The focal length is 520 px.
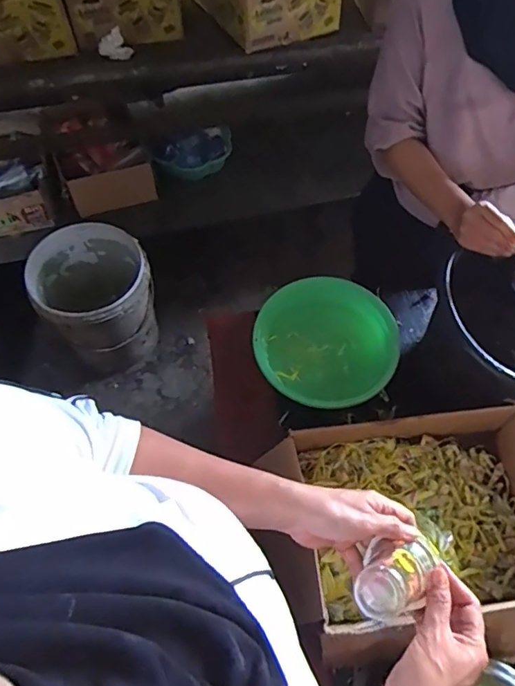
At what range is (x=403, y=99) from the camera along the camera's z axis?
763 mm

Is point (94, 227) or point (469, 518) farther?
point (94, 227)

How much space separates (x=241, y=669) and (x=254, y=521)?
211mm

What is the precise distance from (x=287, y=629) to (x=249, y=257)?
143.1 cm

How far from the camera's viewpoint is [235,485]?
49.4 centimetres

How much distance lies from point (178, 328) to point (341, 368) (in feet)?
3.09

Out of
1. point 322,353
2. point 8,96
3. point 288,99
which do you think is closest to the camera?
point 322,353

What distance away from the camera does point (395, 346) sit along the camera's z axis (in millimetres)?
850

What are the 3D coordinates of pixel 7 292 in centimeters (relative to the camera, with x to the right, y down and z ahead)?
(-70.3, -14.2, 149.6)

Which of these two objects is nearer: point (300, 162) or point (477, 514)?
point (477, 514)

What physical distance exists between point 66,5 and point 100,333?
0.74m

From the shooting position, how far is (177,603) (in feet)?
0.88

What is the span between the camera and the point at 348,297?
878mm

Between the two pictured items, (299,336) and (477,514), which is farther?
(299,336)

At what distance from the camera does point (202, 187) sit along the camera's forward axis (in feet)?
5.21

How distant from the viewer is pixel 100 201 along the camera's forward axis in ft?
4.92

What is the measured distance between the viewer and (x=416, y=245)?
1.05m

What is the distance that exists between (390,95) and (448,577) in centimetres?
66.6

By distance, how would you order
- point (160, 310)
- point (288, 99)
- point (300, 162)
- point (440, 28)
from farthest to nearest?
1. point (160, 310)
2. point (300, 162)
3. point (288, 99)
4. point (440, 28)

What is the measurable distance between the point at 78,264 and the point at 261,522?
120.7 cm

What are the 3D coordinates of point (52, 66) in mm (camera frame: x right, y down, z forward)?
(-436, -593, 1126)

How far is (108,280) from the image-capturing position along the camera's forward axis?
4.981 feet

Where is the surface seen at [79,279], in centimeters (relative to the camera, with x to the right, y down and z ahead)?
(-51.0, -18.4, 151.1)
